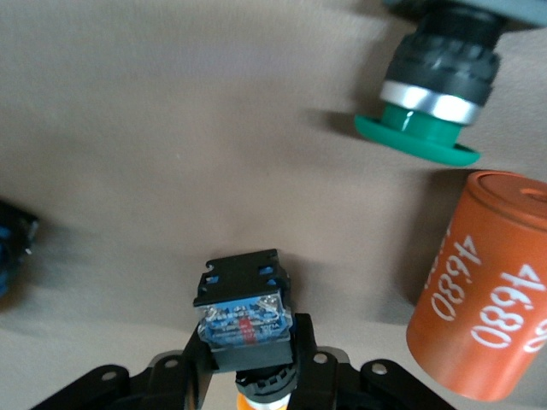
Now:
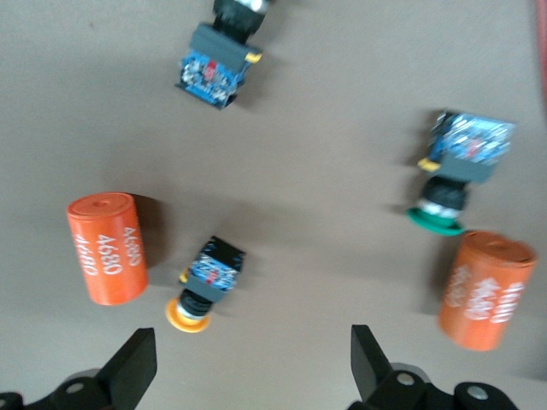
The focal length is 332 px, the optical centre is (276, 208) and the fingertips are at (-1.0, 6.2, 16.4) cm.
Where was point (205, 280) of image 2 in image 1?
out of view
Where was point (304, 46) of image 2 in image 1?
out of view
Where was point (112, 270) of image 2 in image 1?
out of view
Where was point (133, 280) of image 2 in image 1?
out of view
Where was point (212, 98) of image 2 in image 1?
out of view
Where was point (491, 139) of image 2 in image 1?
out of view
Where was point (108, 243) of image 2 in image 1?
out of view
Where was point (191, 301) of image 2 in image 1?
out of view
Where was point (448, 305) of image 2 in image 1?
[428, 312]
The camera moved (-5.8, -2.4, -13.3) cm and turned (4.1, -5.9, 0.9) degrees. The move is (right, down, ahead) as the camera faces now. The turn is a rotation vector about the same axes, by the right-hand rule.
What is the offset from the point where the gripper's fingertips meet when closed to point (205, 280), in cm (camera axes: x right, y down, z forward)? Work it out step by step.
Same point in image 1: out of view, so can't triangulate
Depth by eye ≈ 26.2 cm
Right of the camera = (x - centre x) · depth / focal length = (205 - 276) · 26.2 / 332 = -5.6 cm
Down from the camera = (y - centre y) · depth / focal length = (280 - 208) · 26.2 / 332 = 5.7 cm
Offset = (right, down, depth) - fingertips = (-5.6, 5.7, 26.2) - (-1.0, 6.2, 16.4) = (-4.6, -0.5, 9.8) cm
Would the fingertips close on that exact spot? no
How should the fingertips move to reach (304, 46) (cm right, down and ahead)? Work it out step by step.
Same point in image 1: out of view, so can't triangulate
Depth by eye ≈ 21.1 cm
Right of the camera = (x - centre x) · depth / focal length = (304 - 276) · 21.1 / 332 = 1.8 cm
Down from the camera = (y - centre y) · depth / focal length = (46 - 208) · 21.1 / 332 = -10.3 cm
Offset = (right, down, depth) - fingertips = (1.8, -10.3, 21.1) - (-1.0, 6.2, 16.4) = (2.8, -16.5, 4.7) cm
Would the fingertips close on that exact spot? no
